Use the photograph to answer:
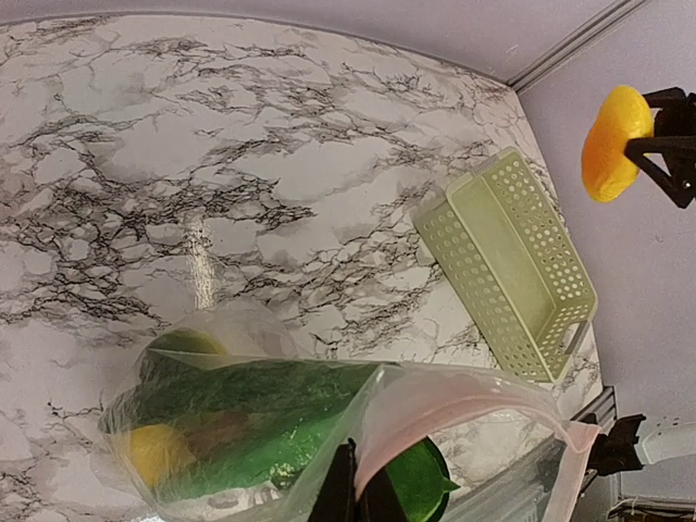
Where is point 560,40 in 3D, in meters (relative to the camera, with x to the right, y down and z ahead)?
(0.446, -0.494, 0.606)

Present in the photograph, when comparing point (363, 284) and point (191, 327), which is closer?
point (191, 327)

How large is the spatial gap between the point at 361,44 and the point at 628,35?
0.559 meters

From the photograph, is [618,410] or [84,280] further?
[618,410]

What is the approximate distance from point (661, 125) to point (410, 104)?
1.252ft

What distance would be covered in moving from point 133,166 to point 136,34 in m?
0.210

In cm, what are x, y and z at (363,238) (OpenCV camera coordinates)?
(1.0, -3.5, 43.0)

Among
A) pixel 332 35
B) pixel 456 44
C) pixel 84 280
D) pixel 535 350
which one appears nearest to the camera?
pixel 84 280

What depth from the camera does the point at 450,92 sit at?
0.601m

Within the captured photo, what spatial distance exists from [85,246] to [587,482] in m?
0.855

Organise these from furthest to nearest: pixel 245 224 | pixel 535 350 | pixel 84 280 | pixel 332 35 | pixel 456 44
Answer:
1. pixel 456 44
2. pixel 332 35
3. pixel 535 350
4. pixel 245 224
5. pixel 84 280

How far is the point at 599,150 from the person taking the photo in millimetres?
251

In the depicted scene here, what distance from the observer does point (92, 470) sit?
236 mm

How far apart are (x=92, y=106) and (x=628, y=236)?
891 millimetres

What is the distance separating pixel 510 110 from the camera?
2.279 ft

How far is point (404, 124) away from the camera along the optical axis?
517 mm

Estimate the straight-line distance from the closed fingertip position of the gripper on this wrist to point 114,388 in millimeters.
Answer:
283

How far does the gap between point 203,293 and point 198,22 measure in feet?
1.243

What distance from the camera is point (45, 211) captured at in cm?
26.9

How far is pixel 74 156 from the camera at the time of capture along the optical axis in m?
0.294

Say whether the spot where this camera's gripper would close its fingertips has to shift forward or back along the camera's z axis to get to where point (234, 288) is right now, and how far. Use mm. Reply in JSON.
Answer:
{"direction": "forward", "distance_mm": 252}

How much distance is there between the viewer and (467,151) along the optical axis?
1.871 feet

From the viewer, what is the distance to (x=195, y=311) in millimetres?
322

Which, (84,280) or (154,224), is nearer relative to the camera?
(84,280)

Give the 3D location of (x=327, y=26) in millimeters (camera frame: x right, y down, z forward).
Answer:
(-44, -394, 509)

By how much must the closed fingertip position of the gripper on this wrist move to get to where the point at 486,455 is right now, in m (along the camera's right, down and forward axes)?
(0.178, 0.200, 0.341)

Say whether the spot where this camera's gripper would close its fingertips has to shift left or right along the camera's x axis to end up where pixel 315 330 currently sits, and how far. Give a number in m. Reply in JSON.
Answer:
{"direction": "left", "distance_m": 0.041}
